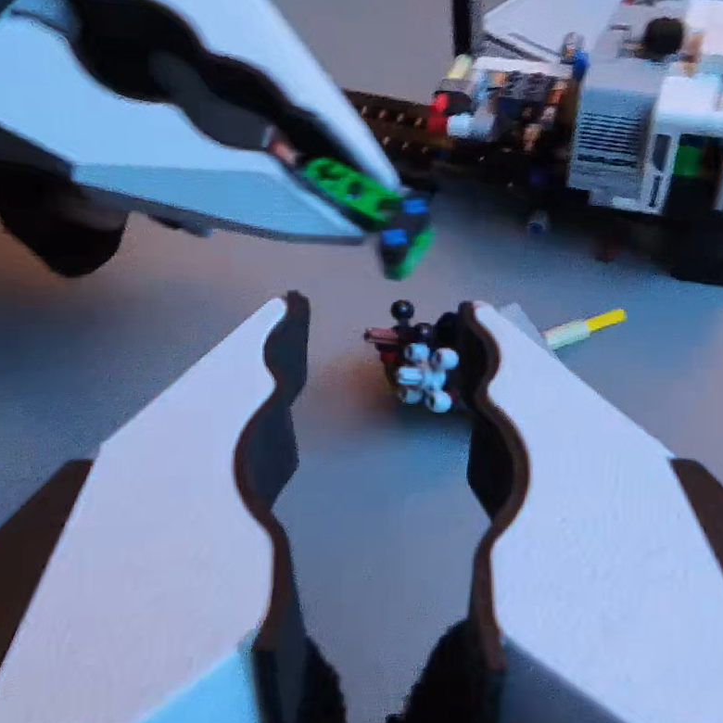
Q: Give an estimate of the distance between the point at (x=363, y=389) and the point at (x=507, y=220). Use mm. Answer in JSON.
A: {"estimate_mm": 96}
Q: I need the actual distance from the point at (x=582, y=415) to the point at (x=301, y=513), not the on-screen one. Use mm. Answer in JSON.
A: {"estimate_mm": 143}
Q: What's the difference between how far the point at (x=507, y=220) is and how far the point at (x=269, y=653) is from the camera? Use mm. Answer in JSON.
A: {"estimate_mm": 225}
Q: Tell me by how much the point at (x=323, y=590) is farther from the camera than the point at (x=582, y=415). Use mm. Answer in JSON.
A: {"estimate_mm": 112}
